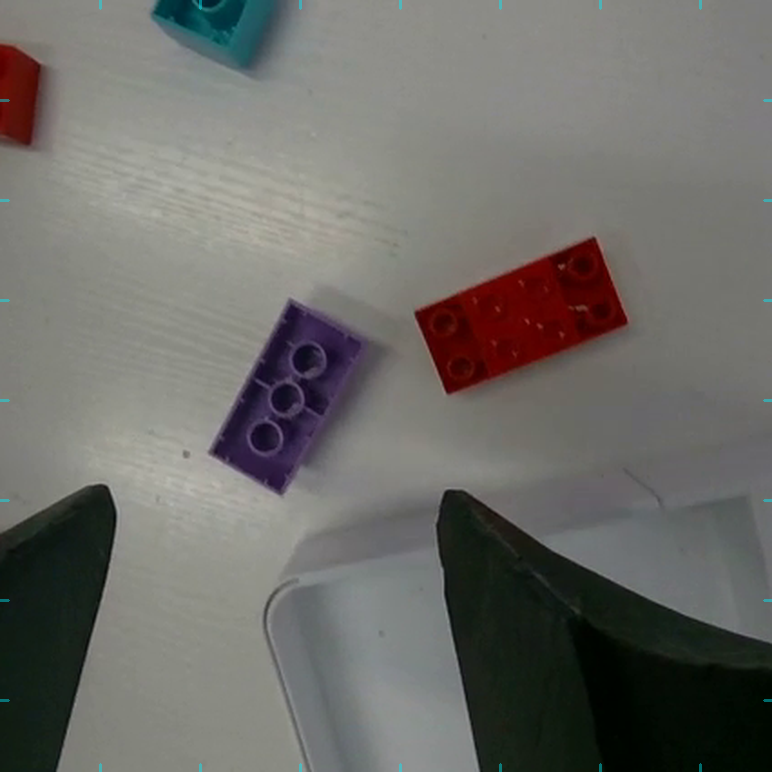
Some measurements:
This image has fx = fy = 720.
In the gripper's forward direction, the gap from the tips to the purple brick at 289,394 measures 8.6 centimetres.
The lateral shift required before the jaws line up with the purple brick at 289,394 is 0.1 centimetres to the right.
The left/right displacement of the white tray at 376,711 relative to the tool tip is 3.5 centimetres to the right.
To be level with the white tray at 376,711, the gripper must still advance 0.8 centimetres.
